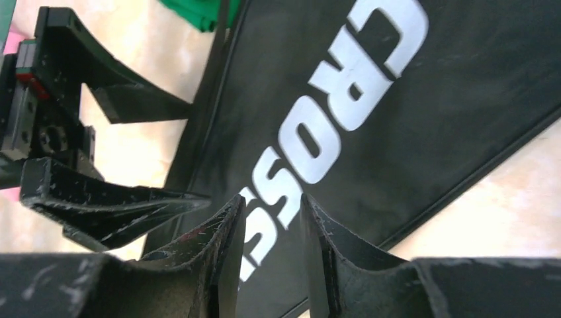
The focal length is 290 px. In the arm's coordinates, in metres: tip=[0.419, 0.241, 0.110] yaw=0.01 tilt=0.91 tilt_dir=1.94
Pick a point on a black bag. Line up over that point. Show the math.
Black bag: pixel (380, 96)
Spot straight below the gripper: (312, 185)
Offset right in the picture ≈ 0.048 m
Offset up in the picture ≈ 0.062 m
Picture right, in the arm's axes = (cos(yaw), sin(yaw)) = (cos(0.01), sin(0.01)) = (1.000, 0.010)
Picture up, in the arm's axes = (-sin(yaw), cos(yaw)) = (-0.010, 1.000)
Move = offset right × picture right + offset up × picture up = 0.048 × (1.000, 0.010) + 0.062 × (-0.010, 1.000) = (0.047, 0.062) m
Goal = tip + move = (0.419, 0.241) + (0.047, 0.062) = (0.466, 0.303) m
Distance to move = √(0.047² + 0.062²) = 0.078 m
Lined up to begin with (within 0.02 m)? 0.078 ≥ 0.02, so no
